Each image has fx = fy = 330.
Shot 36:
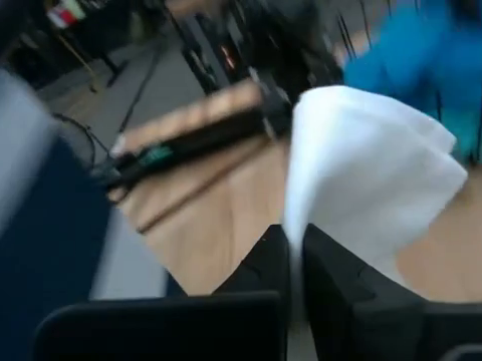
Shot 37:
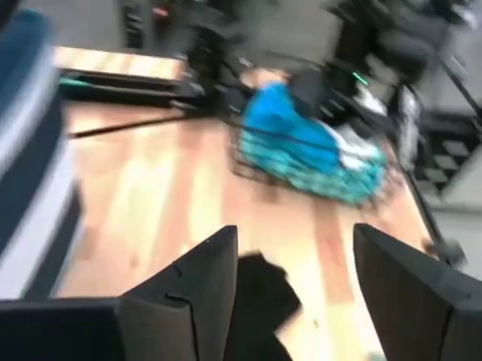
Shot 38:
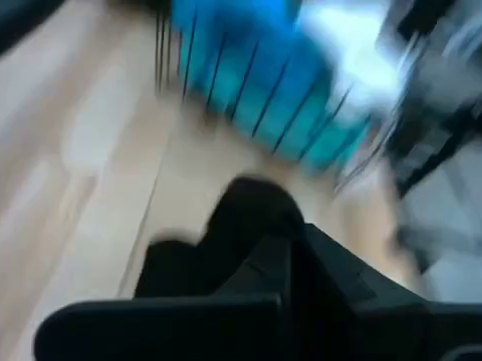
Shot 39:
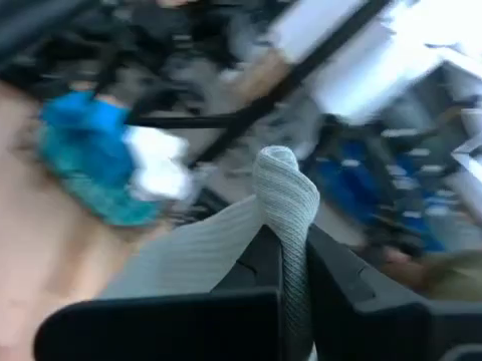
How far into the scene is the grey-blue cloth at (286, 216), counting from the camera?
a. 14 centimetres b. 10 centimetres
b
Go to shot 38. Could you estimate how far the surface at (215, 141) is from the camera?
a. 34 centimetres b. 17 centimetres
a
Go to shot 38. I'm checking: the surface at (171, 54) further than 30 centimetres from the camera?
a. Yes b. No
a
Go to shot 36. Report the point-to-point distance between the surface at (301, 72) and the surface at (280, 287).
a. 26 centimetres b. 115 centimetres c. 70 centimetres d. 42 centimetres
d
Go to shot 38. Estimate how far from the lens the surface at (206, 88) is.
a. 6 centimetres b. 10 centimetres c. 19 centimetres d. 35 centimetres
d
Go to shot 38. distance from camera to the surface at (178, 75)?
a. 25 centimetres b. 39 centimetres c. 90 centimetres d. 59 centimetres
b
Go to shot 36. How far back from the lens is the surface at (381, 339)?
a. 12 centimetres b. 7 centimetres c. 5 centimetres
c
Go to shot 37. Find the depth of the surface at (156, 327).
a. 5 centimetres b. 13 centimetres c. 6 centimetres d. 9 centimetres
a
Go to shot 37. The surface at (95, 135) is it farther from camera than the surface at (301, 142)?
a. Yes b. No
a
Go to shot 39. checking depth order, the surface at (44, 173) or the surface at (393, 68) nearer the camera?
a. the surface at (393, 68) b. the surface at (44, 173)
b
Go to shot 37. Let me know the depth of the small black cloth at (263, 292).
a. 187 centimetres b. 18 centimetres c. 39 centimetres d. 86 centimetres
c
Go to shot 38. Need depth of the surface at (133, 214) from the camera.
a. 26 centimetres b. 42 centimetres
a
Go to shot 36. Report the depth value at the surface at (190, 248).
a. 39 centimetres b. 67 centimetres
a
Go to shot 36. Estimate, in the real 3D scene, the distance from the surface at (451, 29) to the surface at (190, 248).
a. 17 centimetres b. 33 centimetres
b
